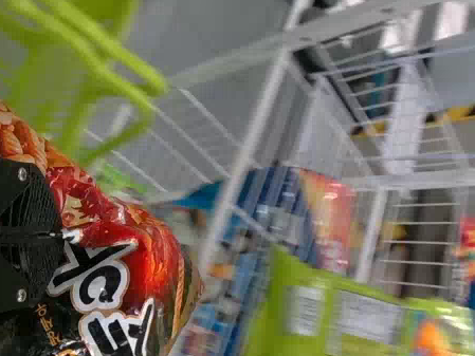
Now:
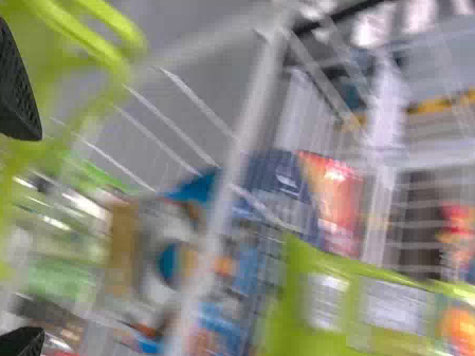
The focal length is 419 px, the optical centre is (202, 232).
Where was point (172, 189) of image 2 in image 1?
[182, 196]
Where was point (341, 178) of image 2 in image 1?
[338, 195]
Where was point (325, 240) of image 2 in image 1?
[317, 252]
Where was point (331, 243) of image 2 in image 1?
[323, 255]
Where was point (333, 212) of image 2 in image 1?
[328, 226]
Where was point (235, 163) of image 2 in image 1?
[231, 183]
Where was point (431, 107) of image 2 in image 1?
[451, 117]
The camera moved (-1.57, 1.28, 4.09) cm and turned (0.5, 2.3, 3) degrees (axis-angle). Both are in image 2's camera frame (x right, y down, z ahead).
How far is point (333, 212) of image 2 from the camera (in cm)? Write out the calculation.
Match in image 1: (328, 226)
Lens distortion: small
With the camera's turn undone = (328, 226) rotated by (-0.5, -2.3, -3) degrees = (309, 224)
Shift in x = 309 - 333 = -24 px
Pixels from centre = 309 - 202 = 107 px
Depth = (focal length * move right - pixels from centre * move ahead) / shift = (419 * (-1.57) - 107 * 4.09) / (-24) = (-657.83 - 437.63) / (-24) = -1095.46 / (-24) = 45.6 cm
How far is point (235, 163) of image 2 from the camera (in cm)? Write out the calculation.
Match in image 1: (231, 183)
Lens distortion: small
With the camera's turn undone = (231, 183) rotated by (-0.5, -2.3, -3) degrees = (212, 186)
Shift in x = 212 - 235 = -23 px
Pixels from centre = 212 - 202 = 10 px
Depth = (focal length * move right - pixels from centre * move ahead) / shift = (419 * (-1.57) - 10 * 4.09) / (-23) = (-657.83 - 40.9) / (-23) = -698.73 / (-23) = 30.4 cm
